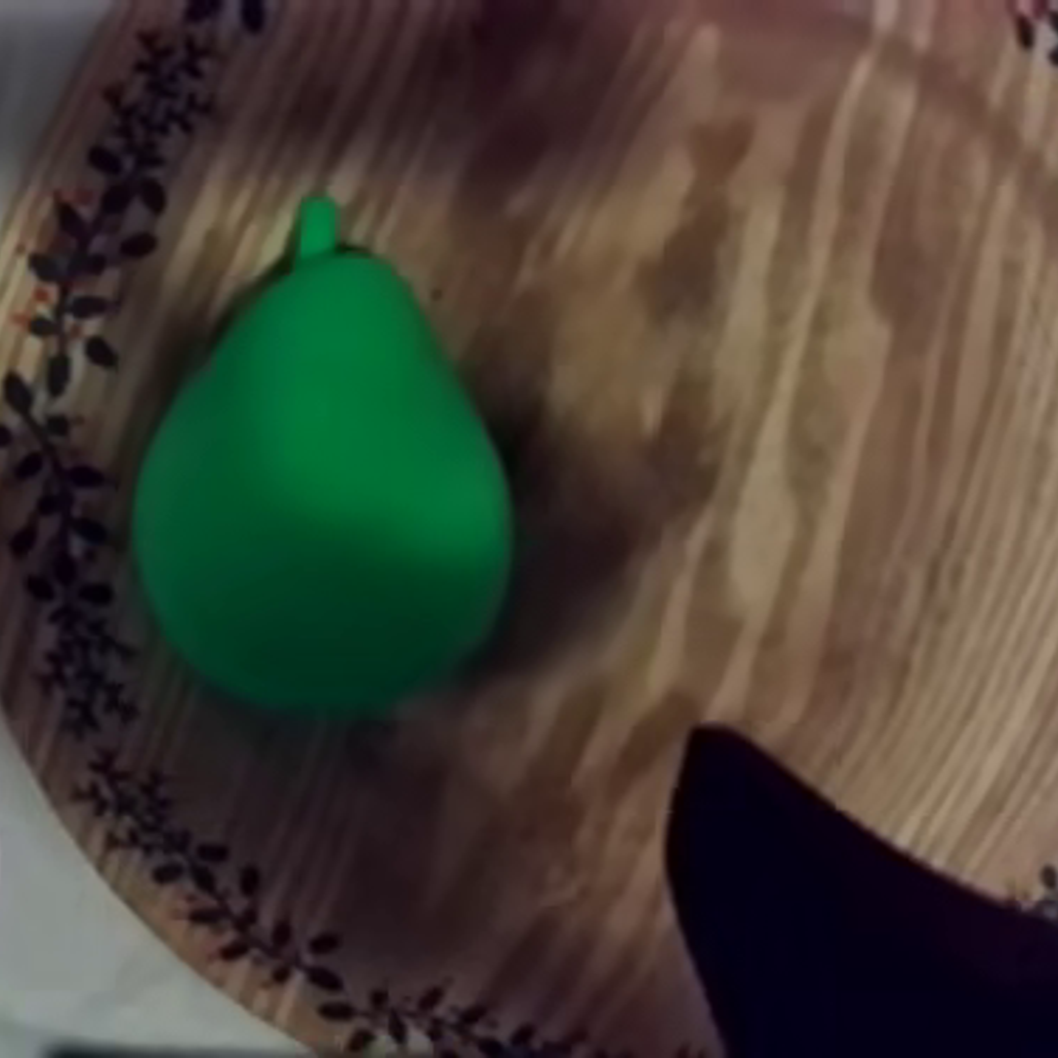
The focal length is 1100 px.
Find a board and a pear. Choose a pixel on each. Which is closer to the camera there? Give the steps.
Board: pixel (859, 451), depth ≈ 21.4 cm
Pear: pixel (322, 491), depth ≈ 16.7 cm
Comparison: 16.7 < 21.4
Closer to the camera: pear
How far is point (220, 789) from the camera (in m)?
0.233
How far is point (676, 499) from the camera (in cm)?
21.8
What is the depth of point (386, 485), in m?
0.169
